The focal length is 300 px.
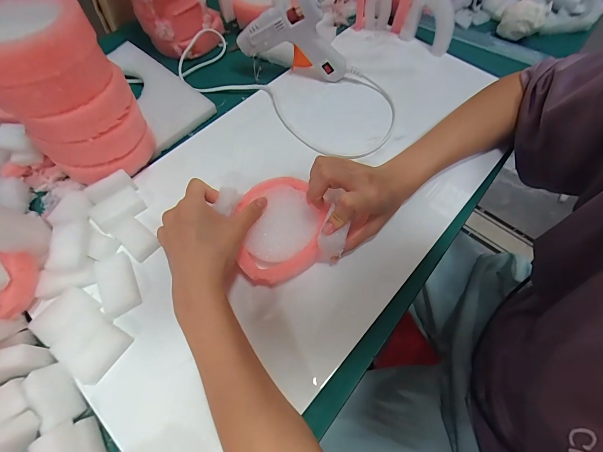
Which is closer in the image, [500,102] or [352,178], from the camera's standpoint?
[352,178]

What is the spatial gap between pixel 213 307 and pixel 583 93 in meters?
0.358

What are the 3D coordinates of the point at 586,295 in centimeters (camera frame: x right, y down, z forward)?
(23.5, 5.7, 24.9)

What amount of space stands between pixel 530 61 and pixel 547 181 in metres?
0.243

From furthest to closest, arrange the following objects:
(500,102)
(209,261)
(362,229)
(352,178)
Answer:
1. (500,102)
2. (362,229)
3. (352,178)
4. (209,261)

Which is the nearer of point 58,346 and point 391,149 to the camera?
point 58,346

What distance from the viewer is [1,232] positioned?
0.757ft

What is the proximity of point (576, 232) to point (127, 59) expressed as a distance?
22.25 inches

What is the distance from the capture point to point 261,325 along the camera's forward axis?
27.0 centimetres

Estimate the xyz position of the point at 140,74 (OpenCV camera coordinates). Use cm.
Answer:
(-21.8, -20.5, 41.1)

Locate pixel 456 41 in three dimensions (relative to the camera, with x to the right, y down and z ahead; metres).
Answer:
(0.231, -0.274, 0.450)

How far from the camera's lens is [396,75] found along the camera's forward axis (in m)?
0.427

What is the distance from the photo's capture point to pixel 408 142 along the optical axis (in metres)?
0.376

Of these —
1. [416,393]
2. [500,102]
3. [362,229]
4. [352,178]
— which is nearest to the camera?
[352,178]

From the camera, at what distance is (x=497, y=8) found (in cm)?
49.7

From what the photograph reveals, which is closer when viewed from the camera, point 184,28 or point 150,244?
point 150,244

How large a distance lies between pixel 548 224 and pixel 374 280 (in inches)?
49.23

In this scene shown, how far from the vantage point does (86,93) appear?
25.8 centimetres

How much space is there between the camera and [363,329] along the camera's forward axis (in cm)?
27.2

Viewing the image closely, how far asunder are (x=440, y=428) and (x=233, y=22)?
2.058 ft

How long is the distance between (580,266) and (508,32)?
0.398m

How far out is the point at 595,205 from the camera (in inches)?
10.38

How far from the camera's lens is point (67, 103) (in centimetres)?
25.3
